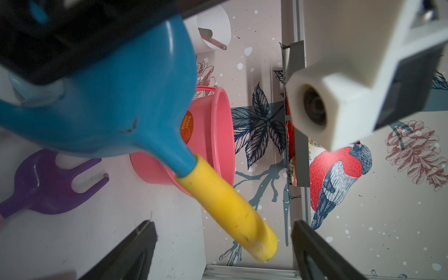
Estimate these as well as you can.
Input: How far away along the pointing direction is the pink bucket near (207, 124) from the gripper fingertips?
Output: 17.6 centimeters.
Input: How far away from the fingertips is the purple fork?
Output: 19.8 centimeters.
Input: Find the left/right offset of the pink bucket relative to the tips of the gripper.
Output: Left by 3.0 centimeters.
